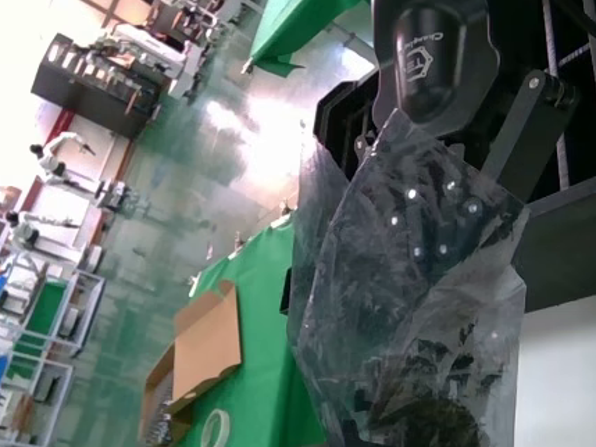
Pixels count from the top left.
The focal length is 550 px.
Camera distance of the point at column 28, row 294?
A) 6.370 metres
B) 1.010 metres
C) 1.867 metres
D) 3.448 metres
A)
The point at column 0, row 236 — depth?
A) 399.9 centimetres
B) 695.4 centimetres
B)
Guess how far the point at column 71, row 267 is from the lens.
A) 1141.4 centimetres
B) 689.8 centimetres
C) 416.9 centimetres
B)
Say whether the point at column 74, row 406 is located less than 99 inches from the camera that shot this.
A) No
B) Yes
A)
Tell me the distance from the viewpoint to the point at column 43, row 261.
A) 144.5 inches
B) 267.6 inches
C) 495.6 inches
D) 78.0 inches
B)
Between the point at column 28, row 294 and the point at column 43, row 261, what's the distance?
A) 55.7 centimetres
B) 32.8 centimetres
A)
